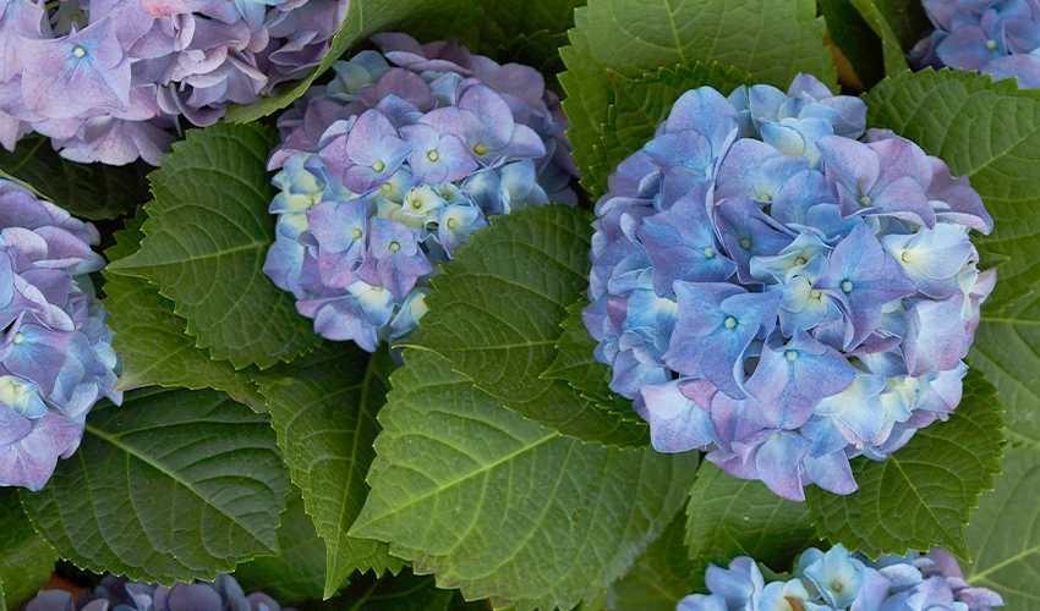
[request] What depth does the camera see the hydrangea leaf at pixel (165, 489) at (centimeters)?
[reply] about 58.1 cm
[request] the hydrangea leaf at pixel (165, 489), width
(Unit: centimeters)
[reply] about 7.5 cm
